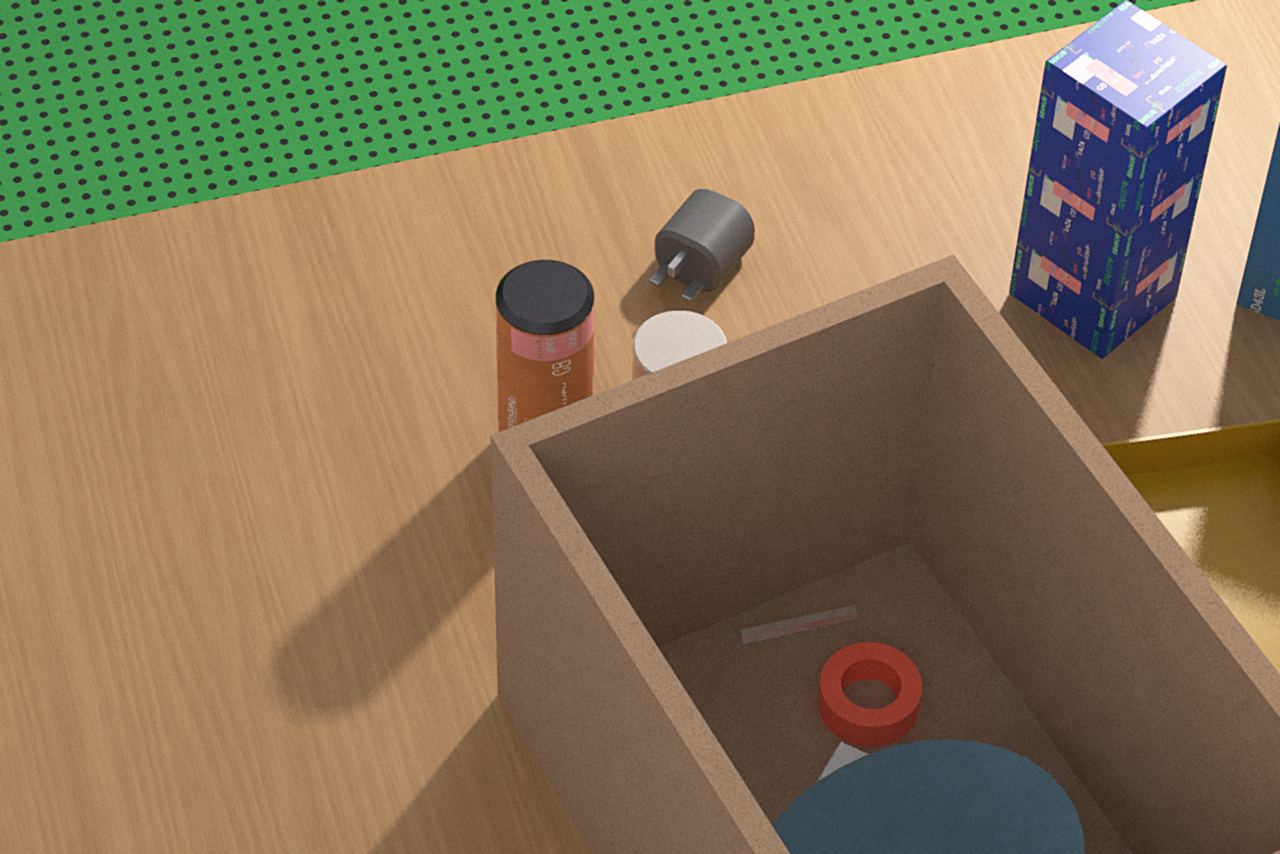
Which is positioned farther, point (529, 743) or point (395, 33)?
point (395, 33)

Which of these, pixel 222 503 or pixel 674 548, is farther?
pixel 222 503

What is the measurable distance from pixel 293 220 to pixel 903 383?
0.445 meters

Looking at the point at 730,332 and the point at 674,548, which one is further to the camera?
the point at 730,332

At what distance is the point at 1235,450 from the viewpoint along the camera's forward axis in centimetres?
186.4

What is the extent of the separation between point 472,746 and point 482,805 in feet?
0.122

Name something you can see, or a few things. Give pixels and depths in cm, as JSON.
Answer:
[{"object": "box", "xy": [1114, 177], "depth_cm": 181.5}]

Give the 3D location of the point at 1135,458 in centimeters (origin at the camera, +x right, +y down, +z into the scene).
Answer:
(27.7, 1.8, 185.2)

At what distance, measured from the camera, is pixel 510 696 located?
5.717 feet

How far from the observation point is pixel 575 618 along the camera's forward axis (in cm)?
157.5

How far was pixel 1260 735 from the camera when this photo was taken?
1525 mm

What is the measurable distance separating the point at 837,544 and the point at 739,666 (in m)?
0.086

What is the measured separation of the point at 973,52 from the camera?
81.81 inches

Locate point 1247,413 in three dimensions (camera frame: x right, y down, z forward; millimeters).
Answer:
(348, -8, 1897)

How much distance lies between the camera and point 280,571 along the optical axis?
71.45 inches

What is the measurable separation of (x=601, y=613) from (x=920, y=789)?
23.1cm

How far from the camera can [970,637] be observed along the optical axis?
5.877 feet

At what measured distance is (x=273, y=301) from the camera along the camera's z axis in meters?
1.938
